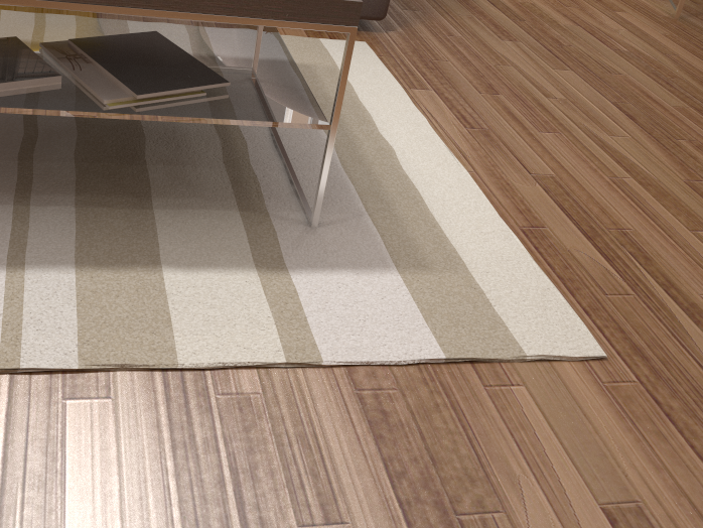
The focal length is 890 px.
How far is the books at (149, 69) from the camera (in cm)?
208.0
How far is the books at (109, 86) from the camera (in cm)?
205.0
